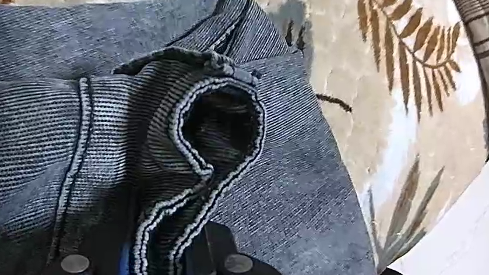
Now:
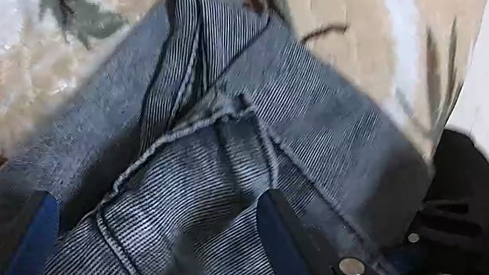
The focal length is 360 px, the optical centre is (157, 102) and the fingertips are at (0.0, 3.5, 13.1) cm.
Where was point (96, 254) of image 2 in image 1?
[61, 100]
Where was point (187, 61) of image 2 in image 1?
[215, 39]
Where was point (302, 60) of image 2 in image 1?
[307, 96]
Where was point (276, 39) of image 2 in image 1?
[294, 67]
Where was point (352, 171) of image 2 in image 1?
[307, 219]
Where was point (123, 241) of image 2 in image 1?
[96, 105]
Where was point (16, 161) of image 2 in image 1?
[37, 12]
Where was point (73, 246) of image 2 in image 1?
[43, 83]
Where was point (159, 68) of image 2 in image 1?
[189, 33]
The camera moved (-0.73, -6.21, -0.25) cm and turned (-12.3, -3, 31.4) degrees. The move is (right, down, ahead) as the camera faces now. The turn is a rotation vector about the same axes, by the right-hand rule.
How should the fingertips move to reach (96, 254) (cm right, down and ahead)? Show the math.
Same point in image 1: (61, 100)
Lens distortion: significant, but it mostly cancels in the depth
With the camera's turn undone = (61, 100) rotated by (12.3, 3, -31.4) degrees = (72, 72)
Parallax in y = 72 − 254 = -182 px
Pixels from centre = 72 − 102 = -30 px
Depth = (focal length × move down − pixels from centre × move ahead) / parallax = (360 × (-6.21) − (-30) × (-0.25)) / (-182) = (-2235.6 − 7.5) / (-182) = -2243.1 / (-182) = 12.3 cm
Right of the camera ≈ -2.3 cm
Down from the camera ≈ 5.7 cm
From the fingertips = (right, down, depth) − fingertips = (-2.3, 5.7, 12.3) − (0.0, 3.5, 13.1) = (-2.3, 2.2, -0.8) cm
Between the fingers? no
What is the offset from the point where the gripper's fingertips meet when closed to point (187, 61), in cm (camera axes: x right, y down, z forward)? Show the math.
Same point in image 1: (215, 39)
Lens distortion: small
With the camera's turn undone = (215, 39) rotated by (12.3, 3, -31.4) degrees = (172, -71)
Parallax in y = -71 − 61 = -132 px
Pixels from centre = -71 − 102 = -173 px
Depth = (focal length × move down − pixels from centre × move ahead) / parallax = (360 × (-6.21) − (-173) × (-0.25)) / (-132) = (-2235.6 − 43.25) / (-132) = -2278.85 / (-132) = 17.3 cm
Right of the camera = (x − centre x) × depth / focal length = (187 − 157) × 17.3 / 360 = 1.4 cm
Down from the camera = (y − centre y) × depth / focal length = (61 − 102) × 17.3 / 360 = -2.0 cm
From the fingertips = (right, down, depth) − fingertips = (1.4, -2.0, 17.3) − (0.0, 3.5, 13.1) = (1.4, -5.5, 4.2) cm
Between the fingers? no
